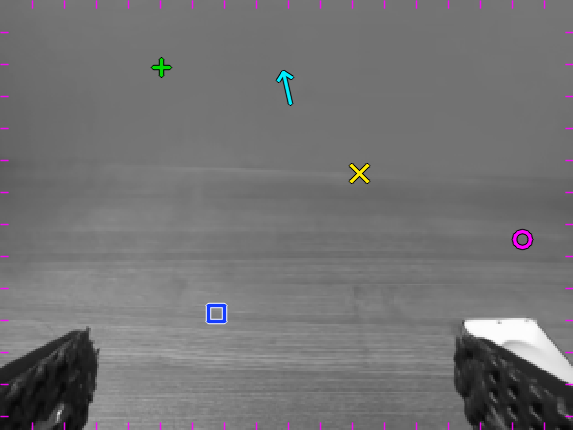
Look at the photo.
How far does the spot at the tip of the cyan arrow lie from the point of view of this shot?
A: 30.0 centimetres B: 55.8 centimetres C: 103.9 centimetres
B
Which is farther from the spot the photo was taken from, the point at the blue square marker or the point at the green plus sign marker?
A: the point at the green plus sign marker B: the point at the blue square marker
A
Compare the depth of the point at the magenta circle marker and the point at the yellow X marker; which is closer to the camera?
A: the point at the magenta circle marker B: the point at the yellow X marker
A
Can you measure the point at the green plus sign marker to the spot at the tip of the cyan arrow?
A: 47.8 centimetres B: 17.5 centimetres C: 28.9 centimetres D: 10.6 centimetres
B
